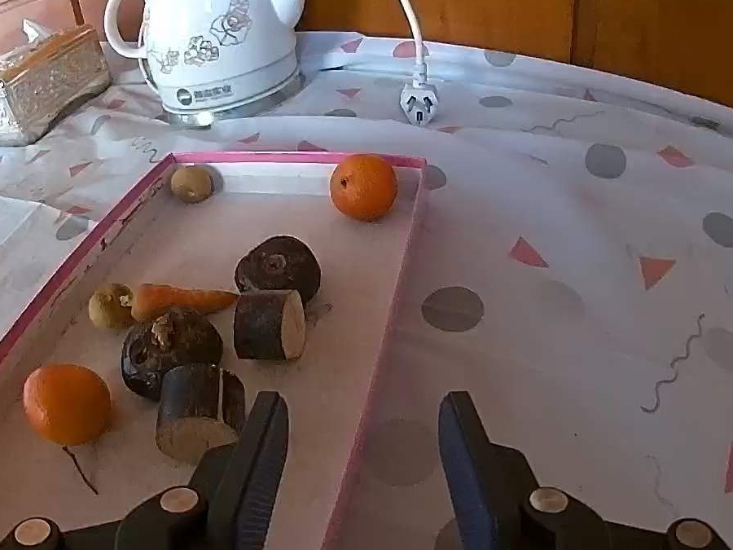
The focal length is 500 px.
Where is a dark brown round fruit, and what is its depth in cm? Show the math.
Pixel: (280, 262)
Edges: (242, 259), (320, 273)
Size in pixels = sqrt((320 - 242)^2 + (273 - 259)^2) = 79 px
Physical size: about 4.1 cm
Depth = focal length * physical size / size in pixels = 500 * 4.1 / 79 = 25.9 cm
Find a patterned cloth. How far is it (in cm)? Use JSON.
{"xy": [705, 314], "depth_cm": 23.5}
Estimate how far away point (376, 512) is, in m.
0.171
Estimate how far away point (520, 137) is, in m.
0.350
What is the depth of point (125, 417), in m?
0.206
